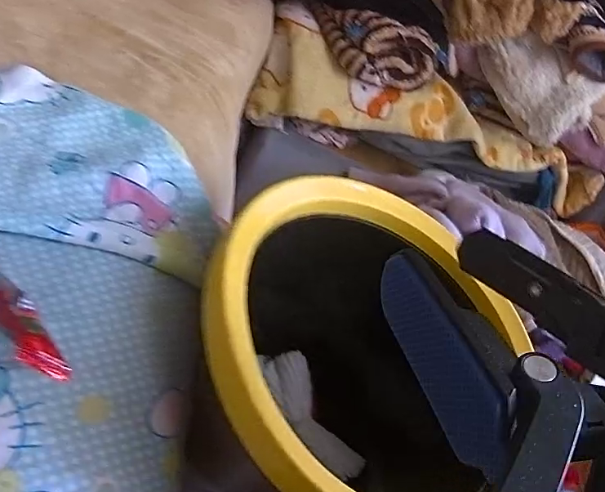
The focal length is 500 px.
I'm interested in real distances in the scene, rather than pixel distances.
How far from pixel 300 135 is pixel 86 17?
0.461m

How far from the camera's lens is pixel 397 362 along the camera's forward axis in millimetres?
462

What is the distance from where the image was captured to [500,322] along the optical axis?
0.395 m

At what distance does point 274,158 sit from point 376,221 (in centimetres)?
47.2

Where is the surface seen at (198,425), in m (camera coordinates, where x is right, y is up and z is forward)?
(-0.055, -0.109, 0.285)

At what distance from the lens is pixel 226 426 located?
11.12 inches

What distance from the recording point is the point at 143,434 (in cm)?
23.6

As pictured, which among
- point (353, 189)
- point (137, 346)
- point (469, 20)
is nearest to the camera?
point (137, 346)

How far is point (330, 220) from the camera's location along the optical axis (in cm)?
38.5

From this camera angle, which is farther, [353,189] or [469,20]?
[469,20]

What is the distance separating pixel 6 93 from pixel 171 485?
279 mm

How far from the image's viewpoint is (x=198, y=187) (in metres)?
0.350

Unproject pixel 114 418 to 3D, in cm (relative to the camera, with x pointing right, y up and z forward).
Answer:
(-8.6, -8.9, 22.7)

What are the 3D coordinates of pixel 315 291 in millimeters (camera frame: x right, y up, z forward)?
(12, -39, 439)

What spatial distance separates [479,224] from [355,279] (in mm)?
322

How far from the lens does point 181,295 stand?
0.301 m

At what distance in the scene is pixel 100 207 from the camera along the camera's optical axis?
29.2cm

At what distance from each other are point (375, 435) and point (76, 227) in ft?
1.118

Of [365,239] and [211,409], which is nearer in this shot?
[211,409]

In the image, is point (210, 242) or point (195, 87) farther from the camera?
point (195, 87)

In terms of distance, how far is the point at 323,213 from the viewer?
379mm

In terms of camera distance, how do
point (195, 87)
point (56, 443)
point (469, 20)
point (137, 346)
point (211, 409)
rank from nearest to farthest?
point (56, 443) < point (137, 346) < point (211, 409) < point (195, 87) < point (469, 20)

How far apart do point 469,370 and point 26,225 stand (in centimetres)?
24.4
